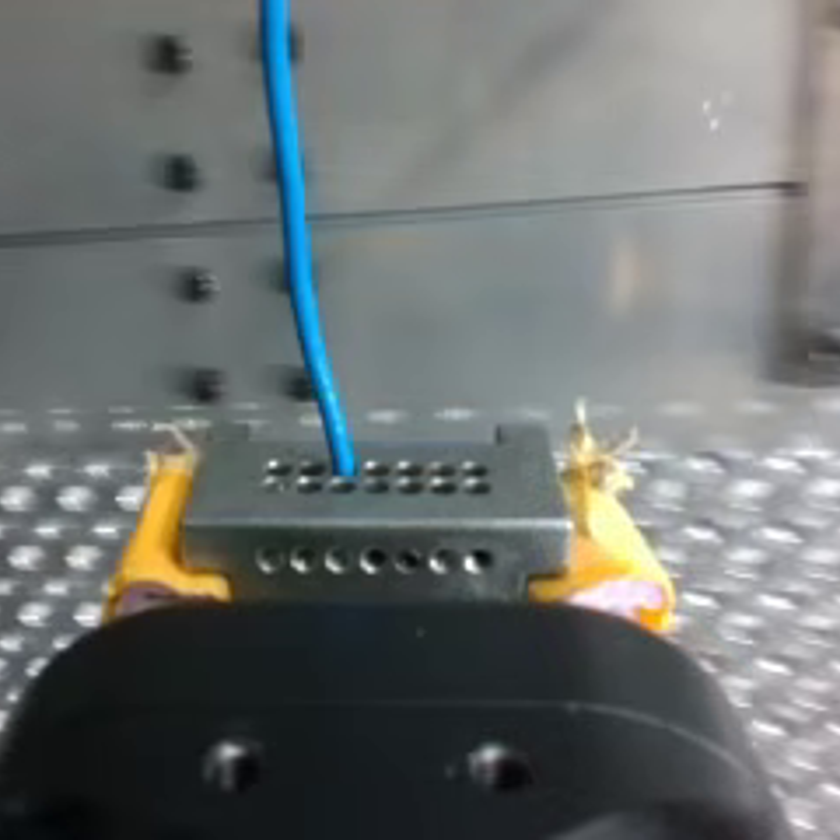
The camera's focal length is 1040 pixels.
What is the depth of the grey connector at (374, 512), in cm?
11.7
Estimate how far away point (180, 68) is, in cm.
28.5
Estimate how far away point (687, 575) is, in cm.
29.8
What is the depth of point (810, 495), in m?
0.284
